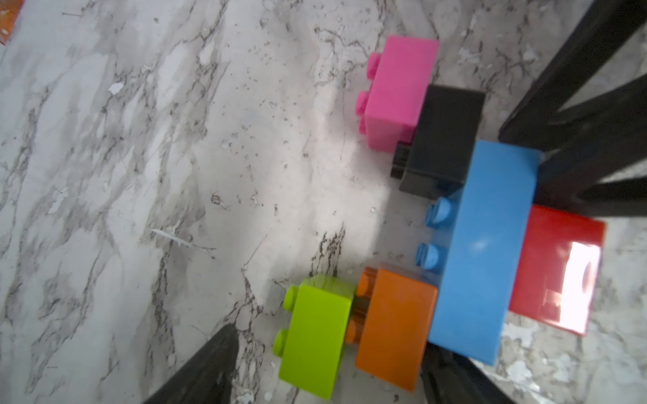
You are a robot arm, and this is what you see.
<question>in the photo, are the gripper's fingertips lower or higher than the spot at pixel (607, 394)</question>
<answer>Higher.</answer>
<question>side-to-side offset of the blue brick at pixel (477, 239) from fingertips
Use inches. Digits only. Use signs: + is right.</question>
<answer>1.9</answer>
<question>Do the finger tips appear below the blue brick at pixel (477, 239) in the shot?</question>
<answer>Yes.</answer>
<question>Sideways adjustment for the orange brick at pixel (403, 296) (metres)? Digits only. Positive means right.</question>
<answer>0.025</answer>
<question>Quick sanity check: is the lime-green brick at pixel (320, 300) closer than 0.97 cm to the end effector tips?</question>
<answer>No.</answer>
